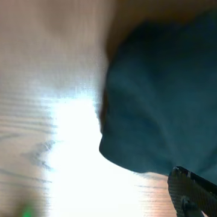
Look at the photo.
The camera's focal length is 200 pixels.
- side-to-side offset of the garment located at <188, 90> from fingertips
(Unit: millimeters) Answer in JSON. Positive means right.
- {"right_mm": 99}
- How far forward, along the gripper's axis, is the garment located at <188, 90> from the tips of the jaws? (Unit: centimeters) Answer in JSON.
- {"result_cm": 9.5}
